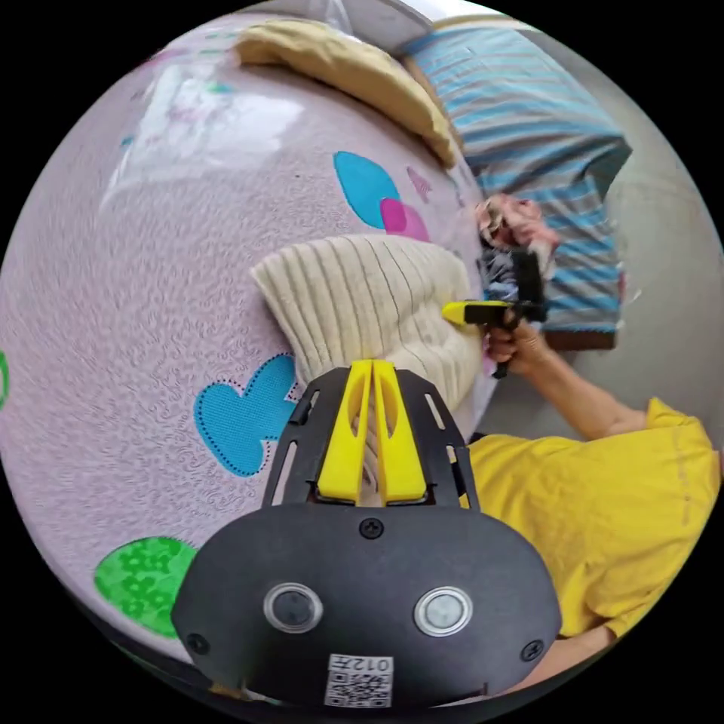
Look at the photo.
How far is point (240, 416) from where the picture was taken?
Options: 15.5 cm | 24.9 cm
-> 15.5 cm
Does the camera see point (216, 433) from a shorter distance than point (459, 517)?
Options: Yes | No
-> No
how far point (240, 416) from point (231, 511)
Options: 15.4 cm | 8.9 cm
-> 8.9 cm
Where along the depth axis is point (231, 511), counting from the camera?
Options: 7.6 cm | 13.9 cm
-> 13.9 cm
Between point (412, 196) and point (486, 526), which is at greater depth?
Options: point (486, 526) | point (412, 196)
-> point (412, 196)
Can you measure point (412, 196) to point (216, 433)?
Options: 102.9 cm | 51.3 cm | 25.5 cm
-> 51.3 cm
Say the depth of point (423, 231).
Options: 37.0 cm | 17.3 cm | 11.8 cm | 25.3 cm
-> 37.0 cm
